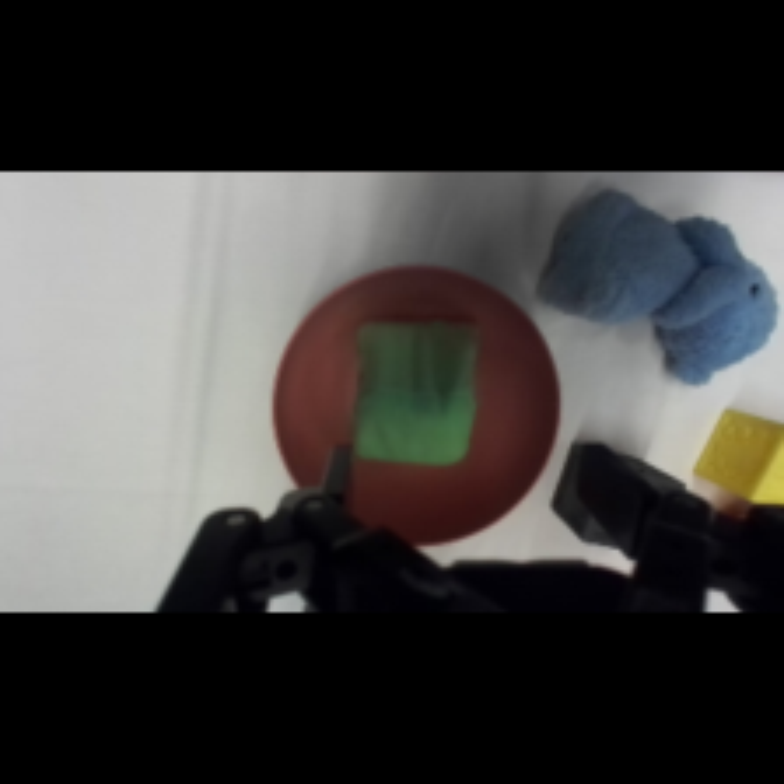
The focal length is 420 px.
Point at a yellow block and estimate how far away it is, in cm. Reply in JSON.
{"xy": [743, 453], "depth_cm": 29.6}
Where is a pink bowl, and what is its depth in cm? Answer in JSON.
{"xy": [505, 463], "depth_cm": 28.9}
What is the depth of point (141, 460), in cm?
31.9
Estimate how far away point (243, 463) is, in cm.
32.1
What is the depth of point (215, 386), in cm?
31.0
